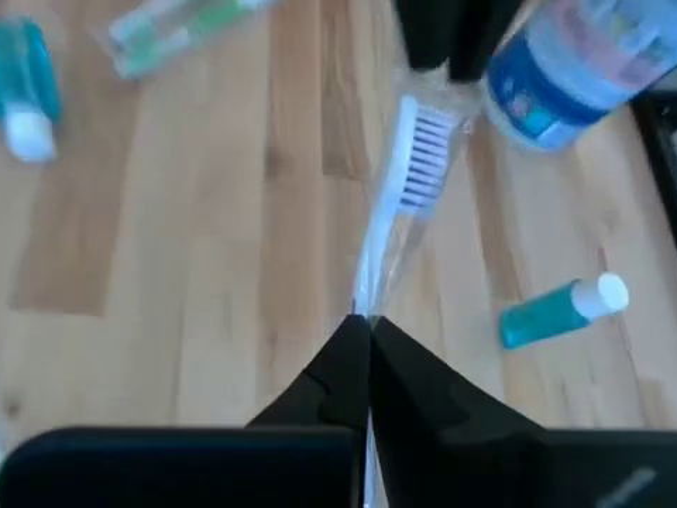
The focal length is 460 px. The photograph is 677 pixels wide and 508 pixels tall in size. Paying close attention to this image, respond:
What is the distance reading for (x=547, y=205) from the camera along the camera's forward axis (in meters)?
0.411

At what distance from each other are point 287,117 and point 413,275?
15.2 centimetres

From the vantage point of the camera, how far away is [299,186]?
0.327m

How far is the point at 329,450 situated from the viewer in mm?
35

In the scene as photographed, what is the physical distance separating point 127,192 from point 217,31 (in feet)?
0.515

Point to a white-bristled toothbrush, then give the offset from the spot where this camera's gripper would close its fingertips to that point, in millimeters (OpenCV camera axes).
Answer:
(401,198), offset (10, -34, 14)

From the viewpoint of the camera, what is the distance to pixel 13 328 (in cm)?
23.4

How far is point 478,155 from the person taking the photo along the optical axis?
404 mm

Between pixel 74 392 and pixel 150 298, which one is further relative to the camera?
pixel 150 298

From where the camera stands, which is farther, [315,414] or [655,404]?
[655,404]

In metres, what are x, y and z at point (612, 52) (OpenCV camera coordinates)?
(0.191, -0.141, 0.325)

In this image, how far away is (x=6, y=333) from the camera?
23.1 centimetres

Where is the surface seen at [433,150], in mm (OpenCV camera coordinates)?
(26, -28, 126)

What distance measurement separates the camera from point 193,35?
34.1cm

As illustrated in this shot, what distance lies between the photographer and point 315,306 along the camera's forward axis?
299mm

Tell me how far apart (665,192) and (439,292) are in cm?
30.3

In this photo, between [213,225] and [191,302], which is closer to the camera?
[191,302]

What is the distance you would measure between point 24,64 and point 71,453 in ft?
1.034
